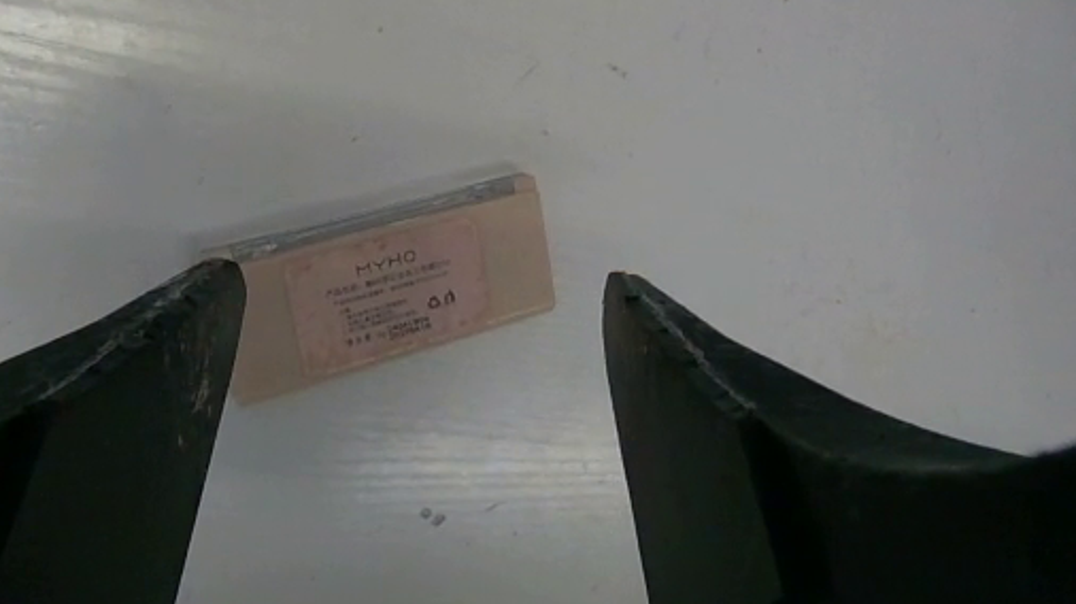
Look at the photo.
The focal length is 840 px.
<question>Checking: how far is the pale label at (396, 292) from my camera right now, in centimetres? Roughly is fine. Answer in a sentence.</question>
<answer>The depth of the pale label at (396, 292) is 25 cm.</answer>
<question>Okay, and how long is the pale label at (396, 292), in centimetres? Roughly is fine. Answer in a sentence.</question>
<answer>The real-world length of the pale label at (396, 292) comes to approximately 6 cm.</answer>
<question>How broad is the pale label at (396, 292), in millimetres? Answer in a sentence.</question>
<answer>The real-world width of the pale label at (396, 292) is close to 36 mm.</answer>
